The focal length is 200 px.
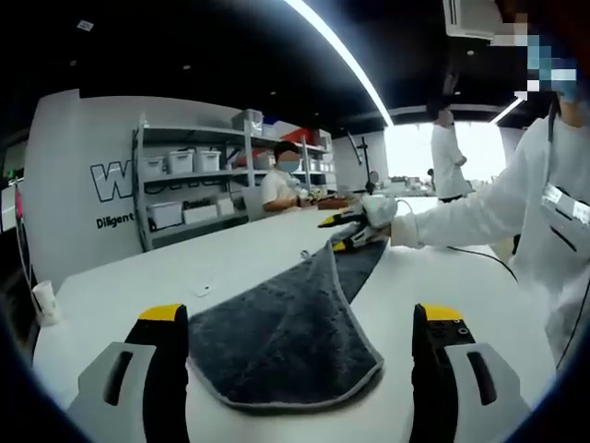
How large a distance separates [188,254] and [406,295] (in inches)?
26.84

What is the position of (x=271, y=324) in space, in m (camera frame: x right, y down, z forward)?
(-0.036, 0.136, 0.231)

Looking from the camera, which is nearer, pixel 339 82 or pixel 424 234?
pixel 424 234

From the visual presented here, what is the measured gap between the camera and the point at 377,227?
17.34 inches

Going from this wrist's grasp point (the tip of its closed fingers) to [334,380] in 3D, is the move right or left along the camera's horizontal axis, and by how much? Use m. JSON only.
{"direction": "right", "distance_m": 0.035}

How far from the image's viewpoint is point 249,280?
391 millimetres

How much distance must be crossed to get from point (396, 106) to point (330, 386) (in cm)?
604.0

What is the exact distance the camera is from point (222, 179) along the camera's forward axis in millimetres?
2901

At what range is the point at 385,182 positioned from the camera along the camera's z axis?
143.43 inches

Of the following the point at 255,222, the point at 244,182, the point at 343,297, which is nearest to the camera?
the point at 343,297

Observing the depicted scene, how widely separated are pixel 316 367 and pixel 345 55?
2790 mm

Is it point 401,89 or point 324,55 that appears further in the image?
point 401,89

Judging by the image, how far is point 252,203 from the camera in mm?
1802

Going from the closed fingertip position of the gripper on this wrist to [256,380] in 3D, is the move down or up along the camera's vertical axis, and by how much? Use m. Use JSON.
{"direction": "down", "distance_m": 0.101}

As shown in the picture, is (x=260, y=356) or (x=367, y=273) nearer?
(x=260, y=356)

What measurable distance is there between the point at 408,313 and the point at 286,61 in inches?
126.73

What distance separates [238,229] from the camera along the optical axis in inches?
41.11

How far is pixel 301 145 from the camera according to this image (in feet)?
12.472

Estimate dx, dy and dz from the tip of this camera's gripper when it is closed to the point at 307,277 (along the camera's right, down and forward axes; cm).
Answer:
(1.9, 5.7, 23.9)

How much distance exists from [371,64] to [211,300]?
404.2 centimetres

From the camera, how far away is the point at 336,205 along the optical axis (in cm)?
144.1

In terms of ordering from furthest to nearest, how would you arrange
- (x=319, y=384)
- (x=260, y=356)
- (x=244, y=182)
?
(x=244, y=182) → (x=260, y=356) → (x=319, y=384)

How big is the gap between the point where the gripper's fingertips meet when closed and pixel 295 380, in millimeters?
99

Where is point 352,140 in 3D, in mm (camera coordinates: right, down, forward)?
(592, -881, 1967)

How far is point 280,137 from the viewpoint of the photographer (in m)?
4.240

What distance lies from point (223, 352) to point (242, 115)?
10.299 feet

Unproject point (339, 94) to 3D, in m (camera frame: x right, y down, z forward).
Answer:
(0.896, -2.764, 3.572)
